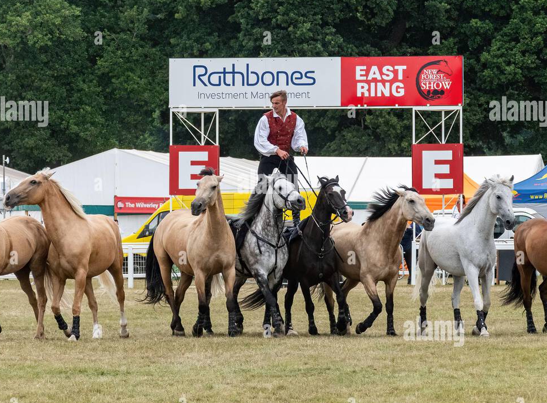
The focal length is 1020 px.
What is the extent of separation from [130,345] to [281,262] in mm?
2300

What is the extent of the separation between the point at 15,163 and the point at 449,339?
3180cm

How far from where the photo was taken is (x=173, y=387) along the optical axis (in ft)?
27.6

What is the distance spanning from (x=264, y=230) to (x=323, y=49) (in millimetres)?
25314

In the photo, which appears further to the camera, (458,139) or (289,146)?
(458,139)

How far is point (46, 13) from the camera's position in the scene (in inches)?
1549

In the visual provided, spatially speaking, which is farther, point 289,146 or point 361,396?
point 289,146

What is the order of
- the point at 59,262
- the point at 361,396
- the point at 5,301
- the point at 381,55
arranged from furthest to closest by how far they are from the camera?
the point at 381,55
the point at 5,301
the point at 59,262
the point at 361,396

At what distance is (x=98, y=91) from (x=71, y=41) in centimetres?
225

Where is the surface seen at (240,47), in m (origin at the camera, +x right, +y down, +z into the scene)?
(-1.29, -5.91, 39.27)

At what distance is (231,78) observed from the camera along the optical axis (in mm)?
24384

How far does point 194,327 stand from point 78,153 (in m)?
30.6

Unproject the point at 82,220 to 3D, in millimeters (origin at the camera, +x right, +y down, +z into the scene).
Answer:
(-2336, 234, 12439)

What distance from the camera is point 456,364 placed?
9706 millimetres

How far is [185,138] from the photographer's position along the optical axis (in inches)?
1648

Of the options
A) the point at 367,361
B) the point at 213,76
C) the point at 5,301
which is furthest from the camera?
the point at 213,76

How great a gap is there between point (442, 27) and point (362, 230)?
28007 millimetres

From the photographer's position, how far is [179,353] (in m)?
10.8

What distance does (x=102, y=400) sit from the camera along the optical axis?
25.5 ft

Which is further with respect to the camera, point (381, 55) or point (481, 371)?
point (381, 55)

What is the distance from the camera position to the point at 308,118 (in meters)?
38.9

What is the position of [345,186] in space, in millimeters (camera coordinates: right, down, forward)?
(2145, -454, 30471)

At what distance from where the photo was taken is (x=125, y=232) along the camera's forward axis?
99.0 feet
